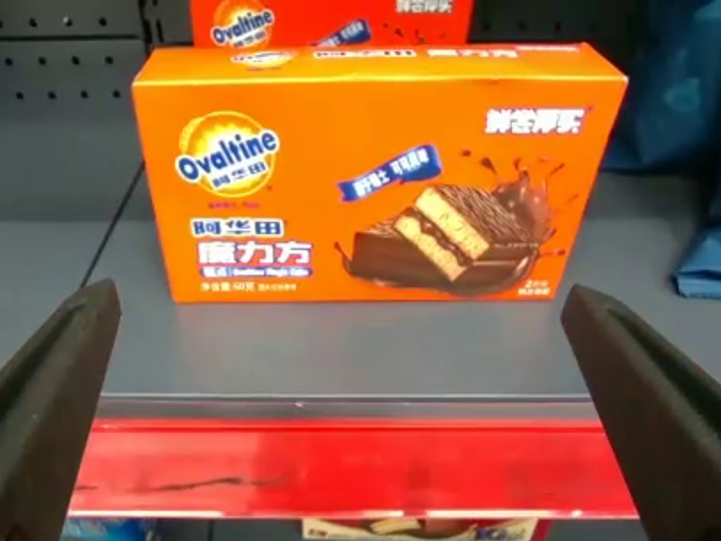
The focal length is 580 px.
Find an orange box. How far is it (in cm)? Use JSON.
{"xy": [371, 174], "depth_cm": 23.8}
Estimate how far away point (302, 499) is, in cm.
23.6
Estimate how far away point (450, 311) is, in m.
0.27
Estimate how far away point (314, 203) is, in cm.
24.6
